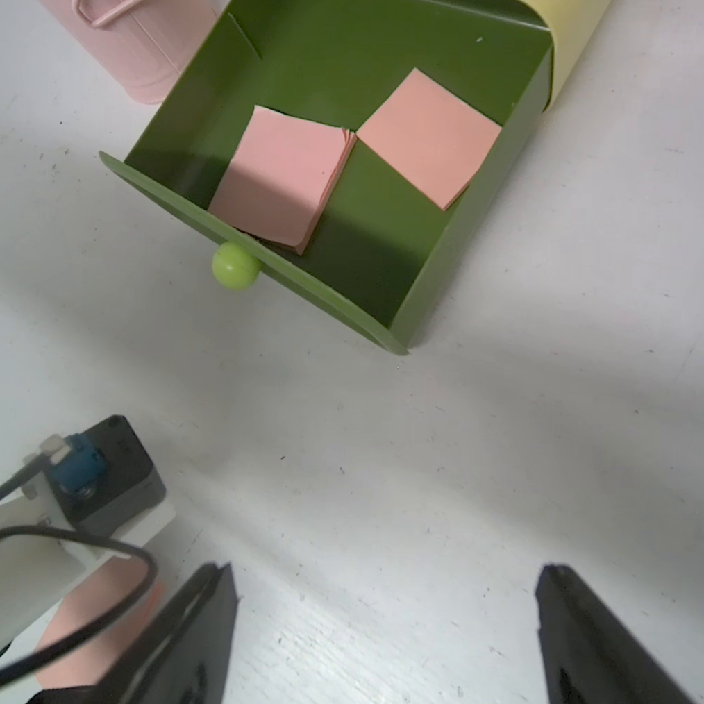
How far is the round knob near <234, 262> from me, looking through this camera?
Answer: 233 mm.
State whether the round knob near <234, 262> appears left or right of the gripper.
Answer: Left.
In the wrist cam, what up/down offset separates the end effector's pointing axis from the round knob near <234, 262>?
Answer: 10 mm up.
